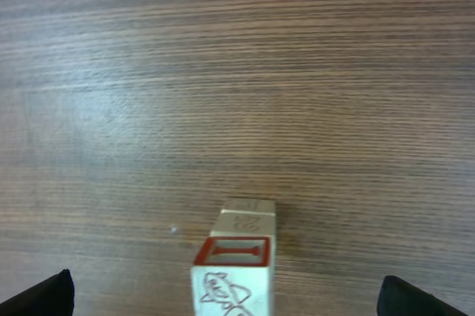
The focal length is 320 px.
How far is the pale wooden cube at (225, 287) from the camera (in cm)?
12.2
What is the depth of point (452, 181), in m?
0.186
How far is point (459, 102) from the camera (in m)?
0.178
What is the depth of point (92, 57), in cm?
20.5
